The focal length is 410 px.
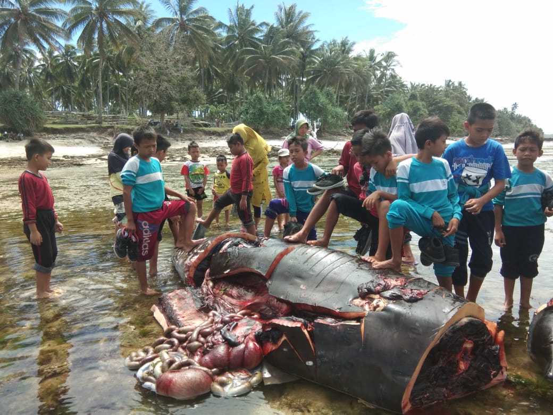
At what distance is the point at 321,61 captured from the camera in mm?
54031

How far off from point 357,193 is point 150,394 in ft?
10.8

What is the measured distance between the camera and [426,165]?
3686 millimetres

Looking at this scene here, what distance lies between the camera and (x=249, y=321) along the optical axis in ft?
11.8

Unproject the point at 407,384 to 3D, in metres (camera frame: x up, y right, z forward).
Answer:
(-1.08, 0.80, 2.51)

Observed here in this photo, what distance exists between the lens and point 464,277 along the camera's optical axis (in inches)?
165

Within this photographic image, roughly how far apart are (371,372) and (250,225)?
4.45 metres

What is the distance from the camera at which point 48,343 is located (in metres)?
3.67

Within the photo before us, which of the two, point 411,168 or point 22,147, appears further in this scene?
point 22,147

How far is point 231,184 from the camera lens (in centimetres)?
687

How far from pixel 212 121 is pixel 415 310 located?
165 ft

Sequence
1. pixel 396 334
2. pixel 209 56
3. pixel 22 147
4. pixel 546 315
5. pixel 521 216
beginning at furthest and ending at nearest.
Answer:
pixel 209 56 > pixel 22 147 > pixel 521 216 > pixel 546 315 > pixel 396 334

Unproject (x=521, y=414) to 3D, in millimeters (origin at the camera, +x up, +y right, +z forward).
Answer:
(-1321, 1569, 2617)

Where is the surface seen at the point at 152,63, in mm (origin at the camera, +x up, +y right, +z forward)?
(13784, -11899, 39219)

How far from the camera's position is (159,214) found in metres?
4.79

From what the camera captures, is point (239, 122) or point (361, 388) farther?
point (239, 122)

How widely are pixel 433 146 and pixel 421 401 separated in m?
2.12

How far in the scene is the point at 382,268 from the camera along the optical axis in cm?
339

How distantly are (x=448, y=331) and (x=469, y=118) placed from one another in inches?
86.8

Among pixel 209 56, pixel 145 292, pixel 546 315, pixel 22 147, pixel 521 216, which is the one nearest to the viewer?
pixel 546 315

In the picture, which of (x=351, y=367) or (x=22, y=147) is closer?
(x=351, y=367)

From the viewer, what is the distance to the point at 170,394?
113 inches

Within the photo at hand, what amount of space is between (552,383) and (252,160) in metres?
5.70
